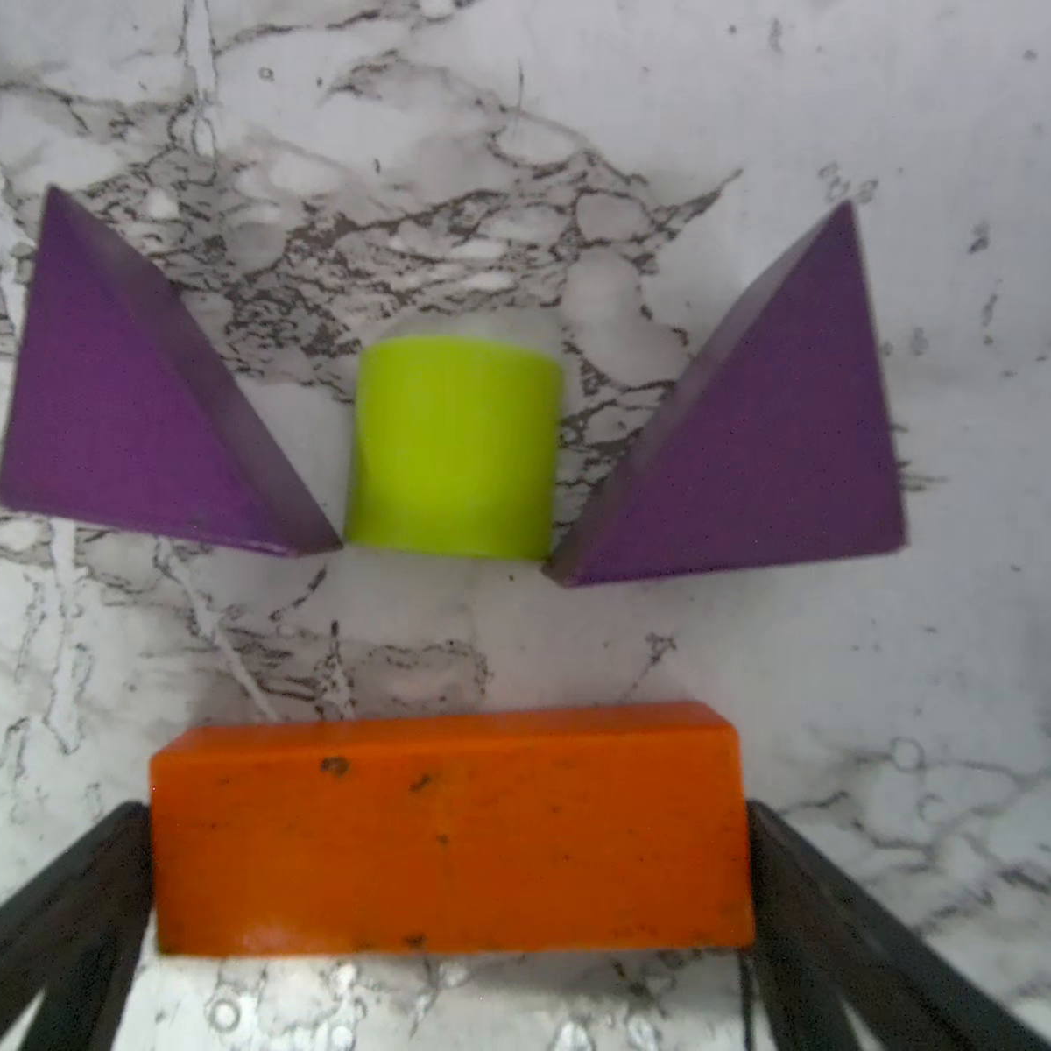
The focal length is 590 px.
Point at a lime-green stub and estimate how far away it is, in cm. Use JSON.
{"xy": [457, 447], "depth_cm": 8.7}
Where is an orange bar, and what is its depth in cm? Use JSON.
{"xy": [447, 848], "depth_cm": 8.6}
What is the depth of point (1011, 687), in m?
0.096
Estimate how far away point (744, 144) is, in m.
0.102
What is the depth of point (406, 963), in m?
0.101
